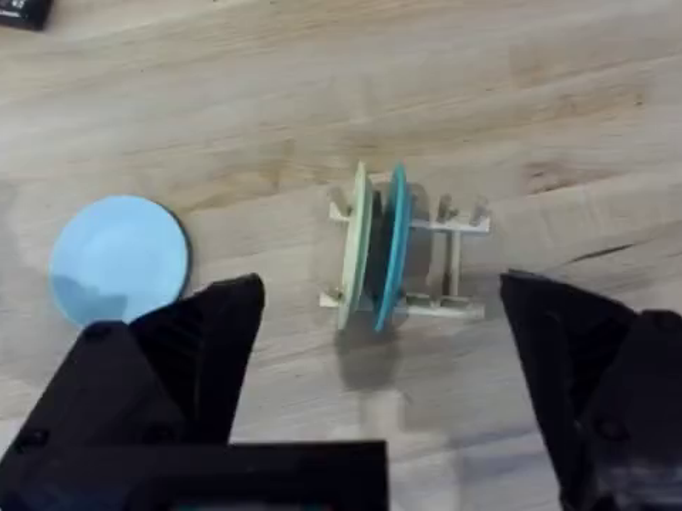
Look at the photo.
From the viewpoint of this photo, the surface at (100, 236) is 44.6 cm away.
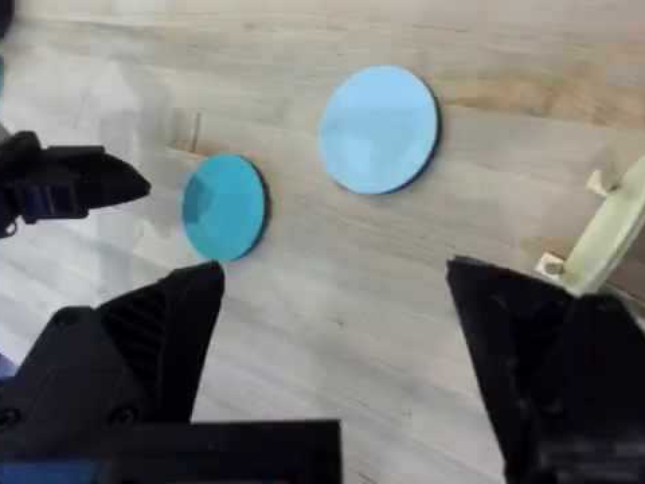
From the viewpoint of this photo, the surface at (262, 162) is 51.0 cm away.
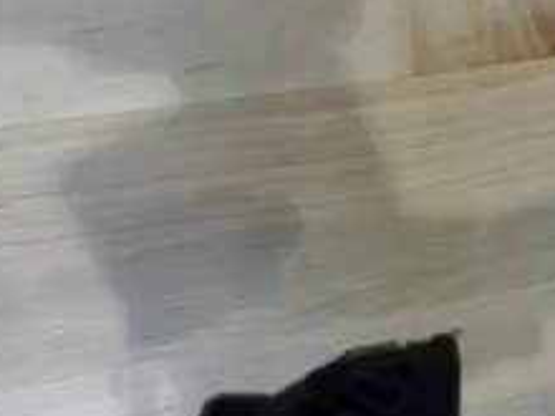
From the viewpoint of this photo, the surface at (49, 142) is 34.1 cm away.
